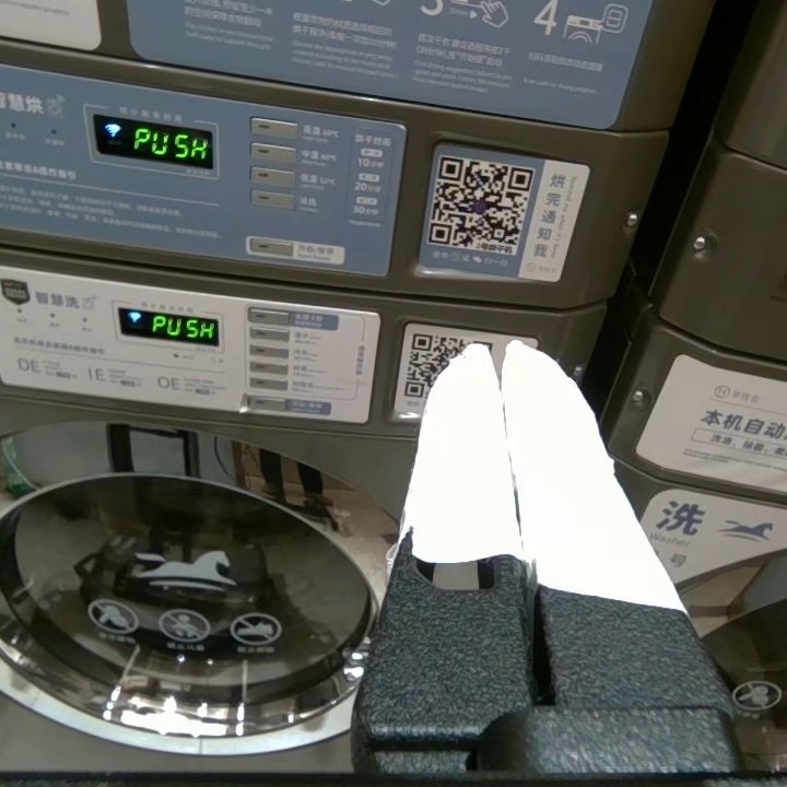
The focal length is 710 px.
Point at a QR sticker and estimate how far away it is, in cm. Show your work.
Position in the image: (483, 189)
Endpoints: (434, 198), (526, 213)
Apparent size = √((526 − 434)² + (213 − 198)²) = 93 px
Physical size ≈ 6.2 cm
Distance = focal length × physical size / apparent size = 710 × 6.2 / 93 = 47.3 cm
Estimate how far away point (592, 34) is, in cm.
40.1
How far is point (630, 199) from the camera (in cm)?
47.8
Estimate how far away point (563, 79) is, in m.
0.415
